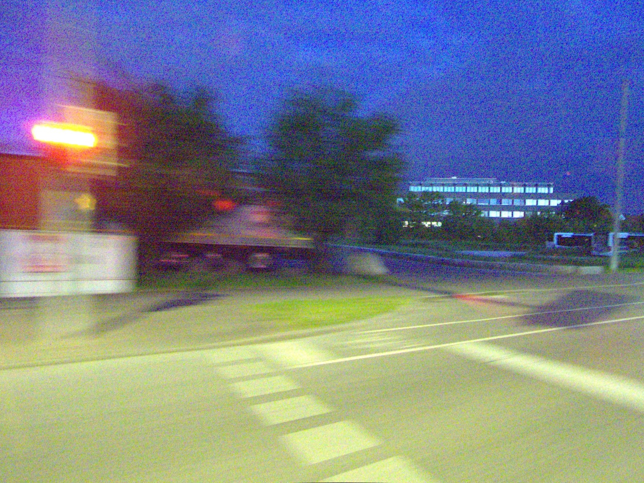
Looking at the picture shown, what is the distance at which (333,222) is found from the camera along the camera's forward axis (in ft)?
43.4

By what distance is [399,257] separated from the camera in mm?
31269

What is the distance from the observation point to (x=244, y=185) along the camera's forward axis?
11.5m

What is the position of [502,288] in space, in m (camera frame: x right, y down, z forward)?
(6.33, 1.59, 13.50)

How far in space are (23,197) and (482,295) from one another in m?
16.4

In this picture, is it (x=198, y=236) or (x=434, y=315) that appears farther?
(x=198, y=236)

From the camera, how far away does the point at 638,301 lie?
439 inches

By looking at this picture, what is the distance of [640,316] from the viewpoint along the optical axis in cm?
873

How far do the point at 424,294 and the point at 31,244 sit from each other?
33.3ft

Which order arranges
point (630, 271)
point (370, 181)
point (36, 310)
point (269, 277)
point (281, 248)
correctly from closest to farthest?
point (36, 310) < point (370, 181) < point (269, 277) < point (281, 248) < point (630, 271)

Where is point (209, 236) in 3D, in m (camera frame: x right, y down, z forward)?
(-4.43, -0.20, 15.99)

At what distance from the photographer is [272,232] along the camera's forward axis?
1434 cm

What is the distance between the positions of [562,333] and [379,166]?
27.5 feet

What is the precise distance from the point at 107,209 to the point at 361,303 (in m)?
7.62

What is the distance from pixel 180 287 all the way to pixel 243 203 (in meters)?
3.20

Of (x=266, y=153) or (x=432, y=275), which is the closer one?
(x=266, y=153)

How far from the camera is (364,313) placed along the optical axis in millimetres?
8738

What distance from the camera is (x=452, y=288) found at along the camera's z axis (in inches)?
523

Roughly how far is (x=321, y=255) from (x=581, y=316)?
8.64 meters

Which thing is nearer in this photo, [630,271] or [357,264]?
[357,264]

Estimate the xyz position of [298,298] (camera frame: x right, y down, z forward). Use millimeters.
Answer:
(-618, 1467, 10569)

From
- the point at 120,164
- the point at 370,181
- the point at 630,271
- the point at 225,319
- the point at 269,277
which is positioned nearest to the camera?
the point at 225,319

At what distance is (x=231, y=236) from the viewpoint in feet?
52.9
